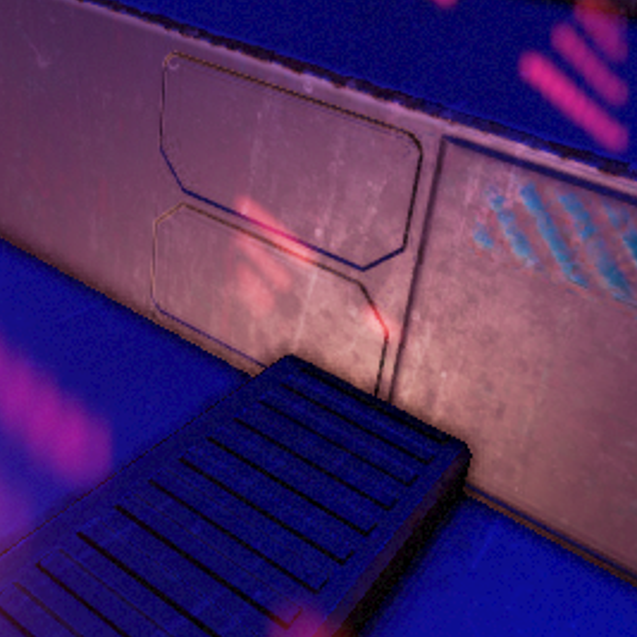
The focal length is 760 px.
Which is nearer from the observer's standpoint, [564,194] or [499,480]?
[564,194]

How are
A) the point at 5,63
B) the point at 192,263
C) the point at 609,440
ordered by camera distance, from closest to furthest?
1. the point at 609,440
2. the point at 192,263
3. the point at 5,63

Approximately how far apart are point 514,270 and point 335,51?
0.50 metres

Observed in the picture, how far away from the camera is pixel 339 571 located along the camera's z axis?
1.13 m

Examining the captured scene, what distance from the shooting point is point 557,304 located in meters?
1.16

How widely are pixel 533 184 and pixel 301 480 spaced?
582mm

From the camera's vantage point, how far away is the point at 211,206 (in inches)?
59.9

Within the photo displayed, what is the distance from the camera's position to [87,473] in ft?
4.52

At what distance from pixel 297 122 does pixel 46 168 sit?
738 millimetres

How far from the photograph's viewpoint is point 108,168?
1.66 m

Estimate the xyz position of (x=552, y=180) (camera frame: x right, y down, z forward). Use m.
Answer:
(0.35, -0.21, 1.08)

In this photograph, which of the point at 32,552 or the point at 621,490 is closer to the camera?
the point at 32,552

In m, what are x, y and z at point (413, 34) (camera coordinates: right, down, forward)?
(0.18, -0.53, 1.35)

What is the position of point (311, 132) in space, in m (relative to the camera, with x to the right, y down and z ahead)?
(-0.01, -0.33, 1.31)

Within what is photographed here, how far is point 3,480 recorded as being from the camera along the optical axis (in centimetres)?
135

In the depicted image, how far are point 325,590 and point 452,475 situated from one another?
32cm

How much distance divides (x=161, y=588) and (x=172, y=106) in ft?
2.79

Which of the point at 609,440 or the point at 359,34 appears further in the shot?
the point at 359,34

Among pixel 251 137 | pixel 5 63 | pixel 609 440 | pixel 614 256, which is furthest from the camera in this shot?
pixel 5 63

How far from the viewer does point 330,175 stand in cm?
132

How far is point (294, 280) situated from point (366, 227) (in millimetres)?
210

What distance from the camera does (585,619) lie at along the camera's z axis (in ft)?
4.03

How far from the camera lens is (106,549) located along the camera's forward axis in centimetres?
113
